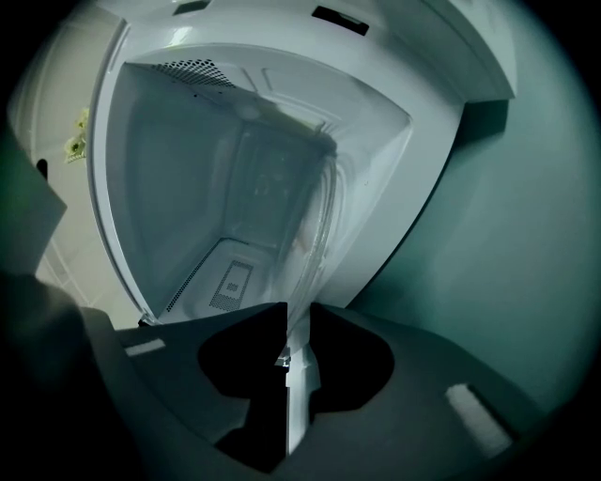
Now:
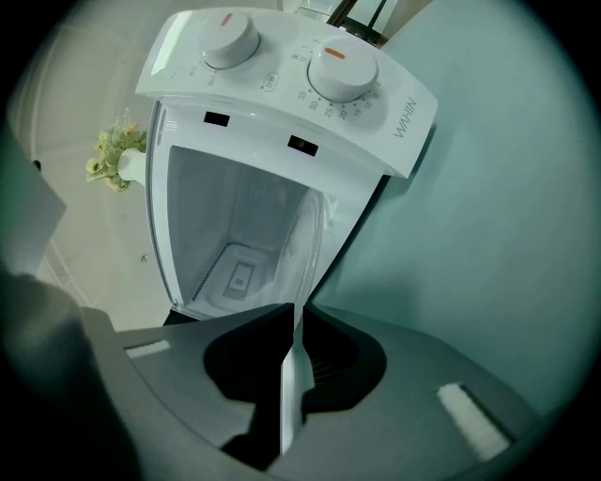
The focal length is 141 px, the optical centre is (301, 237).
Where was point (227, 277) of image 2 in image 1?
[217, 281]
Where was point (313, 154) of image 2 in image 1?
[361, 33]
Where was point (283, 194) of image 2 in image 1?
[290, 176]
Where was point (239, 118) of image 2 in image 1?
out of view
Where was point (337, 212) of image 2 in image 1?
[413, 147]
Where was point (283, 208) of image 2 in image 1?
[290, 193]
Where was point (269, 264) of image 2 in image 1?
[272, 265]
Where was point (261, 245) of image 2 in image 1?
[263, 241]
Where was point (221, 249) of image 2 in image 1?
[212, 245]
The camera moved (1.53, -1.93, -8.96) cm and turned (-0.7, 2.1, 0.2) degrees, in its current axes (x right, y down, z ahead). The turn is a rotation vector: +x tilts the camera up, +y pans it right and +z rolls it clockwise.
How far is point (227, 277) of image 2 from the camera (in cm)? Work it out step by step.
Match in image 1: (217, 281)
Lens distortion: too large to triangulate
Estimated depth ~ 34.0 cm
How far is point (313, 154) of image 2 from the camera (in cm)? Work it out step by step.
Match in image 1: (361, 33)
Lens distortion: too large to triangulate
Estimated depth ~ 11.4 cm
